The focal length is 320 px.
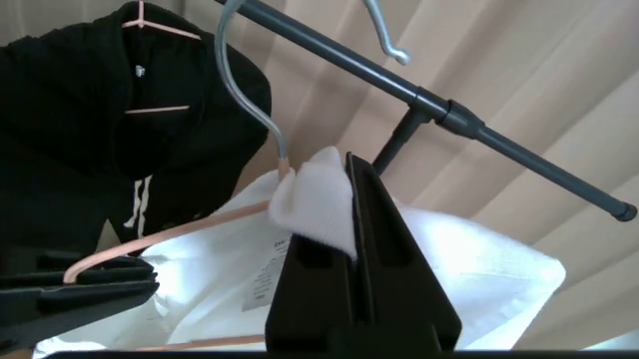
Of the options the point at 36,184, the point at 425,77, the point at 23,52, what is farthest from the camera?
the point at 425,77

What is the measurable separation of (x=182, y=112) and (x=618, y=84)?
74.1 cm

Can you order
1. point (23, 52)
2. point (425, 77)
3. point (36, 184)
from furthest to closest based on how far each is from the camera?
point (425, 77) → point (36, 184) → point (23, 52)

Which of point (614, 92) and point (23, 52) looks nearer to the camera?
point (23, 52)

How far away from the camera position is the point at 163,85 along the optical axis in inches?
20.49

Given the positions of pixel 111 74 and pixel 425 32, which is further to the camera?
pixel 425 32

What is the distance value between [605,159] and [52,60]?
3.018 ft

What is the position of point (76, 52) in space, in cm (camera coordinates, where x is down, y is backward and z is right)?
(-16.1, -41.4, -31.1)

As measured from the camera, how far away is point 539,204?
0.731 meters

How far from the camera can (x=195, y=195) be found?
67.9 cm

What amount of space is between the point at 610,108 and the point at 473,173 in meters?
0.256

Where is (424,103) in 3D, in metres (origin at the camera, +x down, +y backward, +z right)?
(-0.088, -0.382, 0.123)

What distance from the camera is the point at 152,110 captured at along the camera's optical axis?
527mm

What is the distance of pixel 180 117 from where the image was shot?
55.4cm

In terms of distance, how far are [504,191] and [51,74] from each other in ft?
2.769

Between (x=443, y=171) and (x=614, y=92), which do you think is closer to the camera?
(x=614, y=92)

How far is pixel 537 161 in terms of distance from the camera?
39.3 cm

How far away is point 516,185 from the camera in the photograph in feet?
2.363

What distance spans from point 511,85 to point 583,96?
120mm

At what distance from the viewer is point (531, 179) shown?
701 millimetres

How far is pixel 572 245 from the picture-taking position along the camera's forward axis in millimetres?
772

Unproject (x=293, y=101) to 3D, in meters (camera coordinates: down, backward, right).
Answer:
(-0.178, -0.753, -0.060)

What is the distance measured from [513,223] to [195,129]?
740 mm
